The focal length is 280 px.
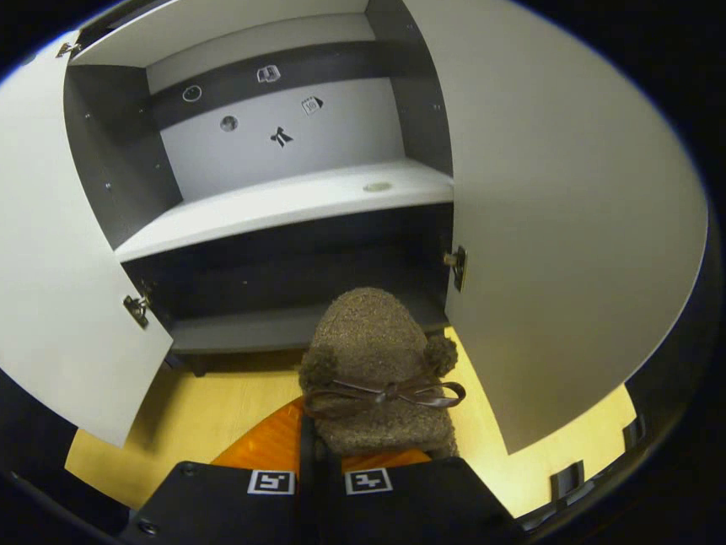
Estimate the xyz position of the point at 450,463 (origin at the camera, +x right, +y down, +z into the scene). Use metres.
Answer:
(0.034, 0.071, 0.066)

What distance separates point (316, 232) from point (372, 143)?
0.800 feet

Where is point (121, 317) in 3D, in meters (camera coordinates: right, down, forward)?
(-0.326, 0.069, 0.255)

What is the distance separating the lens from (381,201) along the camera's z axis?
295 millimetres

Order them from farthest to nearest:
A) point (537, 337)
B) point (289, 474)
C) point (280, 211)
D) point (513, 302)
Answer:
point (280, 211)
point (513, 302)
point (537, 337)
point (289, 474)

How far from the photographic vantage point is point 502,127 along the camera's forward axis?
16.4cm

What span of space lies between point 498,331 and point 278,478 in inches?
10.01

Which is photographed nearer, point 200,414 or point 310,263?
point 200,414

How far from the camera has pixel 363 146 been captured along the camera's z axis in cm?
50.1

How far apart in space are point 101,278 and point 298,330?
0.299 m

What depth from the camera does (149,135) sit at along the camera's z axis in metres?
0.350

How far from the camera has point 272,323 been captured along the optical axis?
0.387 metres

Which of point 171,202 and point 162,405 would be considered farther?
point 171,202

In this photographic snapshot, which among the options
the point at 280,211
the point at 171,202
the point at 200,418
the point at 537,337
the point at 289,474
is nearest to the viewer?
the point at 289,474

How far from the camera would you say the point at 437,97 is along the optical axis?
0.859ft

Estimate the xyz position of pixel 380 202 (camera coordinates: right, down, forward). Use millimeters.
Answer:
(22, -90, 296)

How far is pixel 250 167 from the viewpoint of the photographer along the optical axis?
491 mm

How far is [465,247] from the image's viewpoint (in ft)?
0.986

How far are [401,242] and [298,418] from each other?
19.90 inches

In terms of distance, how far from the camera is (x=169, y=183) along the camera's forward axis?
43.7 cm

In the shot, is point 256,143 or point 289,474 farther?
point 256,143

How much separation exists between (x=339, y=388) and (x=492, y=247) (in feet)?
0.674

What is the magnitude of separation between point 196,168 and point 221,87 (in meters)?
0.215
